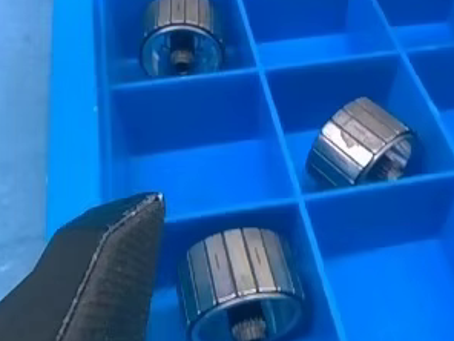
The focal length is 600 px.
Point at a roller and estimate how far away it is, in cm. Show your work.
Pixel: (236, 286)
Edge pixels: (180, 302), (296, 275)
Size in the image = √((296 - 180)² + (302 - 275)²) = 119 px
Physical size ≈ 3.3 cm
Depth = focal length · physical size / size in the image = 600 · 3.3 / 119 = 16.6 cm
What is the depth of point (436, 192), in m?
0.185
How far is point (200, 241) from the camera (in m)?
0.169
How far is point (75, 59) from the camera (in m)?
0.184
